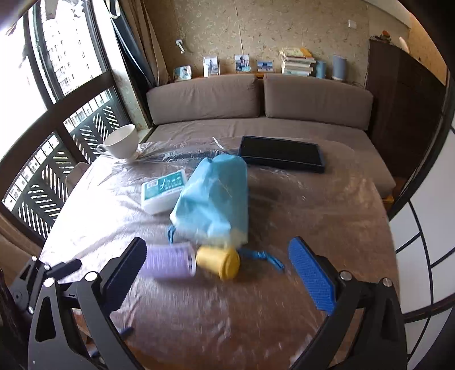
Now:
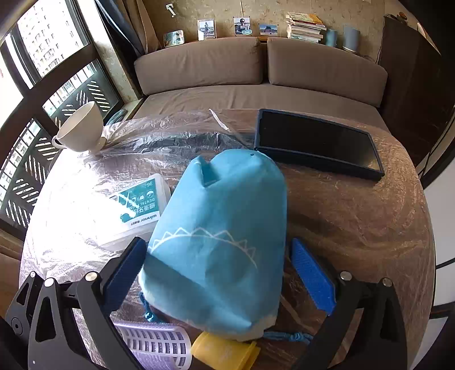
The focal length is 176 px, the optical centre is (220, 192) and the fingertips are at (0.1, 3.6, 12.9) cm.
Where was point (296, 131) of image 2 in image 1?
[264, 147]
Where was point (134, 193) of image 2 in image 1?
[168, 179]
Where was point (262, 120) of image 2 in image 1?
[243, 142]
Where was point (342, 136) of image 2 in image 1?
[297, 147]
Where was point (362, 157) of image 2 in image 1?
[311, 159]
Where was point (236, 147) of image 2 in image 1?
[226, 154]
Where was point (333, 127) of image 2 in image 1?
[291, 143]
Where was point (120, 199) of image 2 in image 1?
[159, 181]
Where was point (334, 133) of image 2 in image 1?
[291, 146]
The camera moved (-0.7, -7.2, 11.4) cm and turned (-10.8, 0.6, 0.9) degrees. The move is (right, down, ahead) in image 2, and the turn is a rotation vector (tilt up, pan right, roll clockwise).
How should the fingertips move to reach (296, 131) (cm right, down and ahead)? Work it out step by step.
Same point in image 1: (264, 147)
Lens distortion: too large to triangulate
Estimated depth ≈ 16.8 cm
Right of the camera ≈ 8.2 cm
Down from the camera ≈ -6.5 cm
From the fingertips = (right, down, depth) - fingertips = (8.2, -6.5, 16.8) - (0.1, 3.6, 12.9) = (8.1, -10.1, 3.9) cm
Between the fingers? no
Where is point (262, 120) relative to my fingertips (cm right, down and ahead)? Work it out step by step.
Same point in image 1: (243, 142)
Lens distortion: too large to triangulate
Estimated depth ≈ 18.2 cm
Right of the camera ≈ 4.8 cm
Down from the camera ≈ -8.1 cm
From the fingertips = (right, down, depth) - fingertips = (4.8, -8.1, 18.2) - (0.1, 3.6, 12.9) = (4.7, -11.7, 5.3) cm
Between the fingers? no
